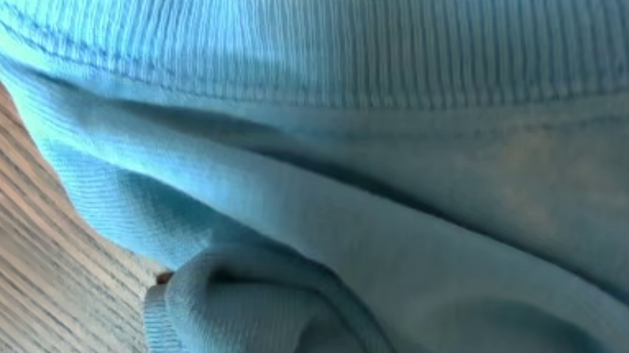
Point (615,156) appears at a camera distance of 3.3 inches.
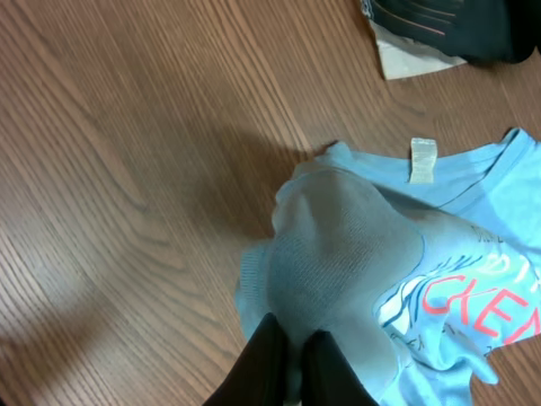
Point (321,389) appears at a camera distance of 2.3 inches.
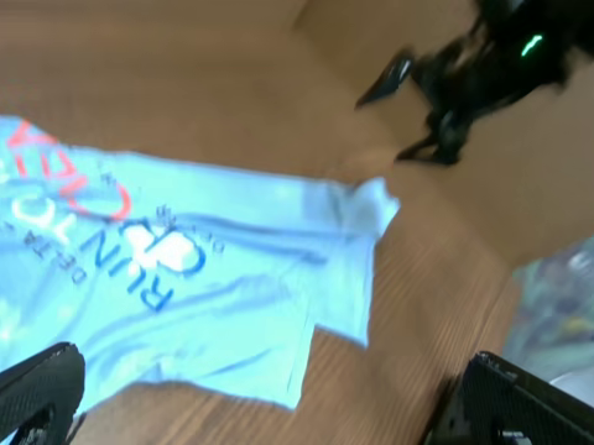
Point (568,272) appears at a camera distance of 34.5 inches.
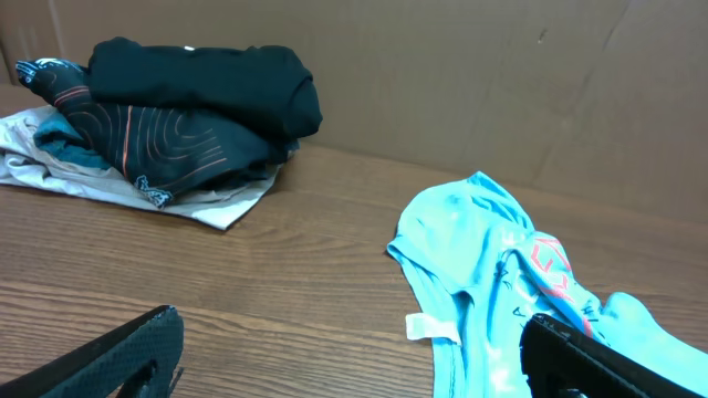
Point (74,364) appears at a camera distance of 2.5 inches.
